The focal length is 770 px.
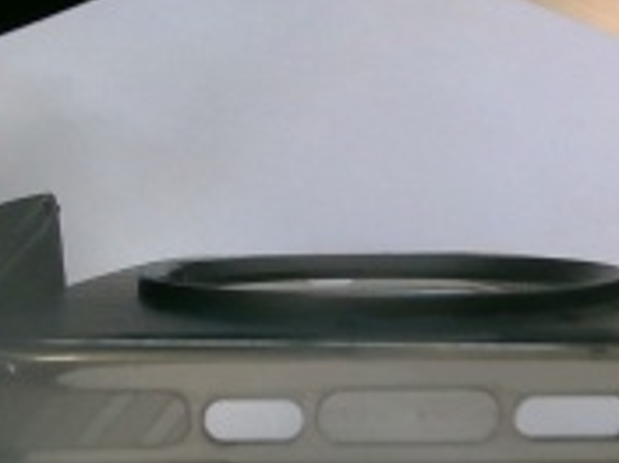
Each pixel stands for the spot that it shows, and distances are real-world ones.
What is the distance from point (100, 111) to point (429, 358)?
0.43 meters

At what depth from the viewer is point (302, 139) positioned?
0.41m

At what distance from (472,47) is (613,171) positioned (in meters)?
0.13

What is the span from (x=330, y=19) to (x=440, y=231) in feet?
0.71

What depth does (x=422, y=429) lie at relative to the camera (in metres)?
0.07

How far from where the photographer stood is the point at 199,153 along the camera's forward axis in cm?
41.5

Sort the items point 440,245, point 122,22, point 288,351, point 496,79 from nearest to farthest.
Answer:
point 288,351
point 440,245
point 496,79
point 122,22

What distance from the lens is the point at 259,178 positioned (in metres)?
0.39

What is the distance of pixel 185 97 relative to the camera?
0.46 meters

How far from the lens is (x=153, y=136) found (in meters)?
0.43

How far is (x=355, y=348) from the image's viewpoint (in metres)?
0.06

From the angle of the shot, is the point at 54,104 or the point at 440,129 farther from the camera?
the point at 54,104

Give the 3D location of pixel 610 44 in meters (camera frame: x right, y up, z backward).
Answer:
(0.173, 0.108, -0.438)

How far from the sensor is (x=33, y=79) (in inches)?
19.72

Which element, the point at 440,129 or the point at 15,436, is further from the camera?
the point at 440,129

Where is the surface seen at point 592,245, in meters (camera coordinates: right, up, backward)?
(0.121, -0.006, -0.330)

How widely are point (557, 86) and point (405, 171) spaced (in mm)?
106

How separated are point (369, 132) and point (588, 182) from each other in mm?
114

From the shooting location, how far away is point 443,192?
1.204 feet

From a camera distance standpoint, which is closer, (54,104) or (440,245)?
(440,245)

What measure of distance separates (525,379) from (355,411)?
1.4cm

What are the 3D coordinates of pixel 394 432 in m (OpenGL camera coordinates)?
(0.007, -0.017, -0.066)

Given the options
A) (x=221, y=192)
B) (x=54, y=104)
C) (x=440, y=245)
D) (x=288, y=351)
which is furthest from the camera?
(x=54, y=104)
